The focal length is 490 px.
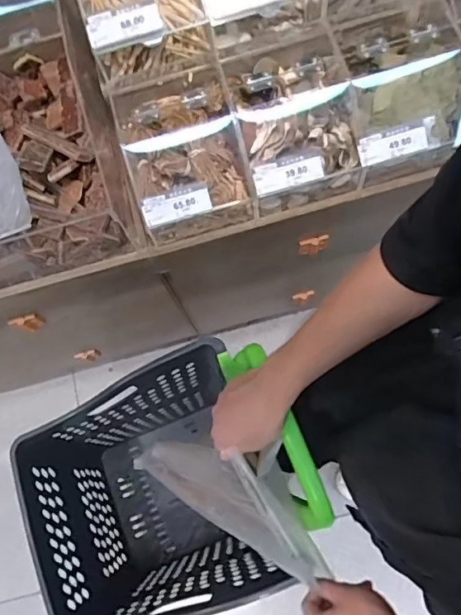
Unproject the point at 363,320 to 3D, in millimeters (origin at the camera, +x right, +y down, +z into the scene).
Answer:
(119, 11, 450)

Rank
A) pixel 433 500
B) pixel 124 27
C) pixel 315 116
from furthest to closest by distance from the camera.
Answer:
pixel 315 116 > pixel 124 27 > pixel 433 500

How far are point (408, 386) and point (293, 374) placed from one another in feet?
0.372

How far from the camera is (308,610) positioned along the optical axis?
1.842 ft

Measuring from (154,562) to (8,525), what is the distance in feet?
1.519

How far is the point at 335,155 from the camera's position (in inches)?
28.13

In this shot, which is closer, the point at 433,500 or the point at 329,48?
the point at 433,500

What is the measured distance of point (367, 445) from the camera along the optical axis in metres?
0.502

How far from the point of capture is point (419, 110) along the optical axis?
2.364 feet

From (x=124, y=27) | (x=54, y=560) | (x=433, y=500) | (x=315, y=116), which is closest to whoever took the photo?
(x=433, y=500)

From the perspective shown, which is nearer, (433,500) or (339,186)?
(433,500)

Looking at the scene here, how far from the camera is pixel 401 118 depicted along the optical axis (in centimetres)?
72.0

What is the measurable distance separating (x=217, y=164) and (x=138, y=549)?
93.8 cm

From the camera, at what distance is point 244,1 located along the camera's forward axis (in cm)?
66.4

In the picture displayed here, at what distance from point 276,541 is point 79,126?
0.671 meters

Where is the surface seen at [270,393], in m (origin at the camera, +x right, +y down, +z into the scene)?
(0.042, 0.090, 0.528)

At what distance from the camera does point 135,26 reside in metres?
0.649

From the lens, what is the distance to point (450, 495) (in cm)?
39.8

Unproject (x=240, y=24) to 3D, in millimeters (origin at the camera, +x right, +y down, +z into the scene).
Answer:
(13, -406, 700)

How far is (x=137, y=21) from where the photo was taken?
25.53 inches

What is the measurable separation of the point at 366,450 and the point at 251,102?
52.1 centimetres

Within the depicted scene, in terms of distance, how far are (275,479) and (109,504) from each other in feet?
2.454

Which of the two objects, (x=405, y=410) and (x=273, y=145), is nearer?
(x=405, y=410)
